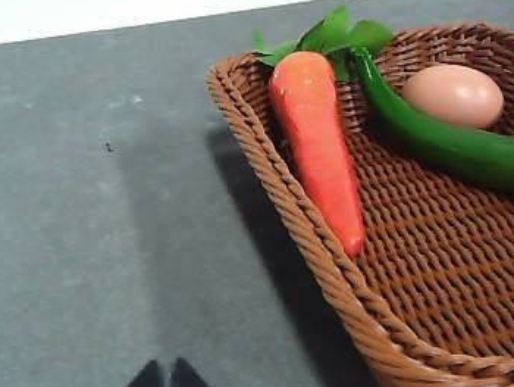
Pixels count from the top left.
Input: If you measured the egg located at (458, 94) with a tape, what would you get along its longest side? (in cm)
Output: roughly 5.7 cm
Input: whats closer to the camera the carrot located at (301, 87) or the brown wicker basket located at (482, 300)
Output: the brown wicker basket
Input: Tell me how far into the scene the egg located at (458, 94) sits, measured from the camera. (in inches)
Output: roughly 15.5 in
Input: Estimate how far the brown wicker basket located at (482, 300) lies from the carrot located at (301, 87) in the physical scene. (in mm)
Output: roughly 152 mm
